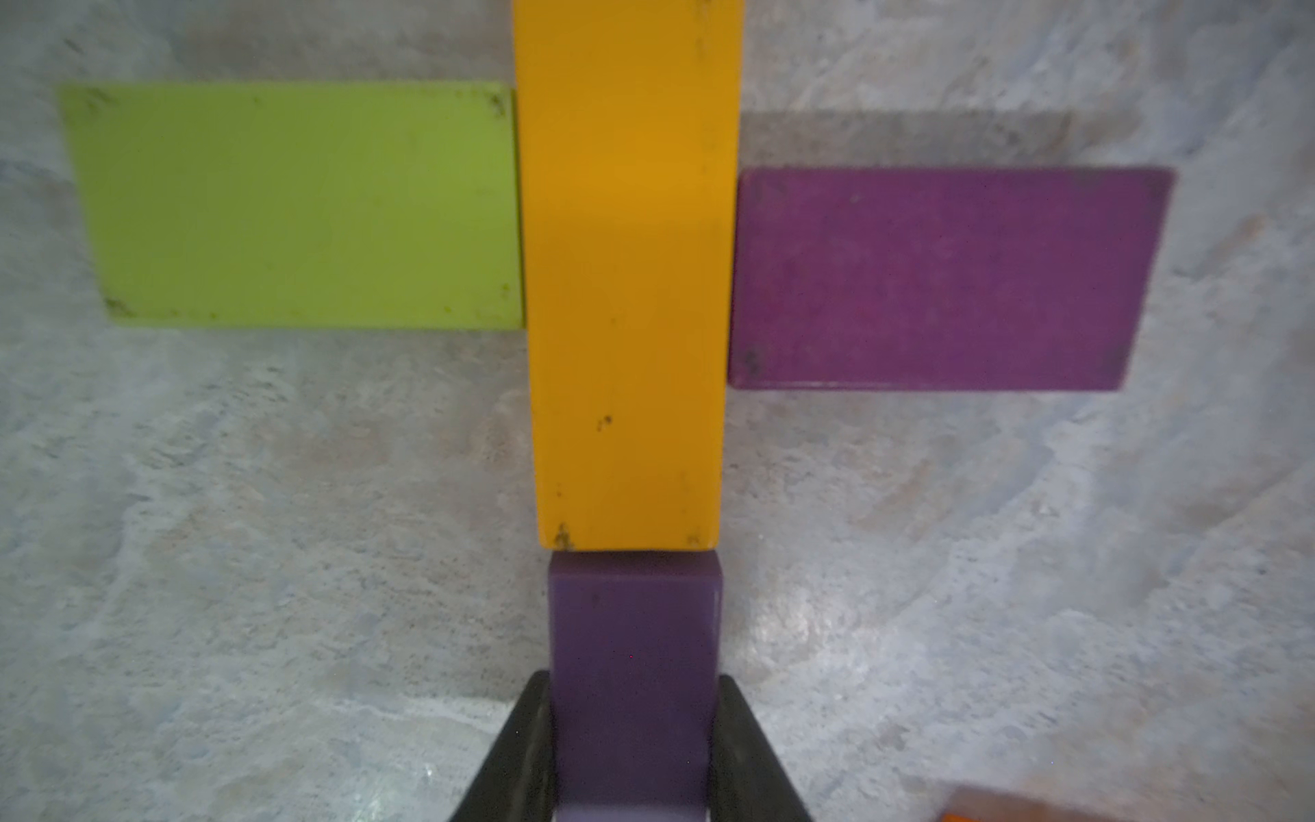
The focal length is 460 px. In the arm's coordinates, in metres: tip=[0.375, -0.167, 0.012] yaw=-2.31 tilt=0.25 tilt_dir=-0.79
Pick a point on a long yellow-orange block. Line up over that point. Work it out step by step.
Long yellow-orange block: pixel (626, 285)
Spot straight below the gripper: (639, 692)
Offset right in the picture: about -0.002 m
Offset up in the picture: about 0.074 m
Picture right, in the arm's axes = (cos(yaw), sin(yaw)) = (cos(-2.31), sin(-2.31)) = (-0.674, -0.739)
Picture up, in the arm's axes = (-sin(yaw), cos(yaw)) = (0.739, -0.674)
Move = offset right * picture right + offset up * picture up = -0.002 * (-0.674, -0.739) + 0.074 * (0.739, -0.674) = (0.056, -0.048) m
New position = tip + move = (0.375, -0.167) + (0.056, -0.048) = (0.431, -0.215) m
Length of the move = sqrt(0.056^2 + (-0.048)^2) = 0.074 m
Lined up to begin with (within 0.02 m)? 0.074 >= 0.02, so no
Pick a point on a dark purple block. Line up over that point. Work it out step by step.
Dark purple block: pixel (633, 627)
Spot straight below the gripper: (639, 692)
Offset right in the picture: about -0.001 m
Offset up in the picture: about 0.025 m
Picture right, in the arm's axes = (cos(yaw), sin(yaw)) = (cos(-2.31), sin(-2.31)) = (-0.674, -0.739)
Picture up, in the arm's axes = (-sin(yaw), cos(yaw)) = (0.739, -0.674)
Move = offset right * picture right + offset up * picture up = -0.001 * (-0.674, -0.739) + 0.025 * (0.739, -0.674) = (0.019, -0.016) m
New position = tip + move = (0.375, -0.167) + (0.019, -0.016) = (0.394, -0.183) m
Length of the move = sqrt(0.019^2 + (-0.016)^2) = 0.025 m
Lined up to begin with (within 0.02 m)? 0.025 >= 0.02, so no
